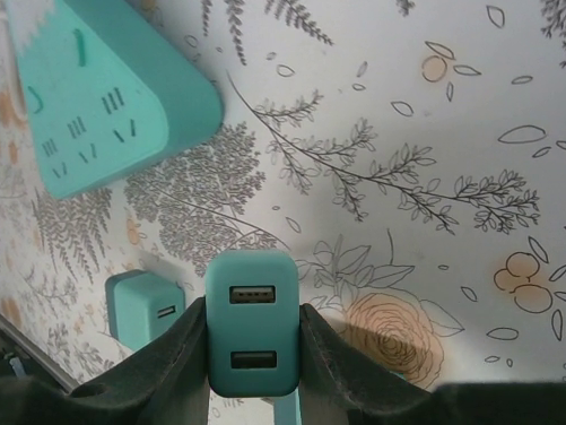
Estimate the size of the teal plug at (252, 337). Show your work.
Actual size ≈ 4.0 cm
Endpoints: (252, 250), (252, 396)
Size in the image = 396 - 250 = 146 px
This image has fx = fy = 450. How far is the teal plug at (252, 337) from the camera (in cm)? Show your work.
Depth = focal length × actual size / size in the image = 450 × 4.0 / 146 = 12.3 cm
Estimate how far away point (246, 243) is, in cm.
20.5
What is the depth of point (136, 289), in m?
0.245
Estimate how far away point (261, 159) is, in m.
0.188
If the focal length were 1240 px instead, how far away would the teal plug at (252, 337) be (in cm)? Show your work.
Depth = focal length × actual size / size in the image = 1240 × 4.0 / 146 = 34.0 cm
